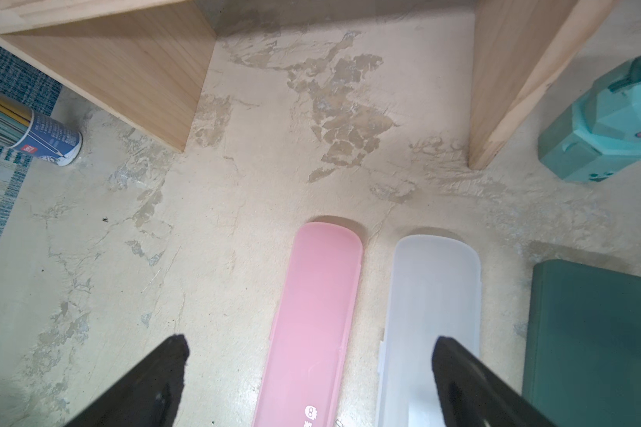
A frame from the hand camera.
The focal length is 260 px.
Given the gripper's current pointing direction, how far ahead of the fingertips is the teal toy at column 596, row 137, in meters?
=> I'd say 0.134 meters.
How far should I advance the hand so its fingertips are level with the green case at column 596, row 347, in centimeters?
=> About 6.9 centimeters along the axis.
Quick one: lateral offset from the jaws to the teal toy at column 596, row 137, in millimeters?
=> About 212 millimeters to the right, I think.
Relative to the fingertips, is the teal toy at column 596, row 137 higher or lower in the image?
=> In the image, the teal toy at column 596, row 137 appears higher than the fingertips.
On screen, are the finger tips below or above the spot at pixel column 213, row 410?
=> The finger tips appear above the spot at pixel column 213, row 410 in the image.
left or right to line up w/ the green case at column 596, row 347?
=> Easy: right.
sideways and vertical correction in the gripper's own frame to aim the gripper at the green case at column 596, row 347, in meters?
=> Shift 0.213 meters to the right and 0.087 meters down.
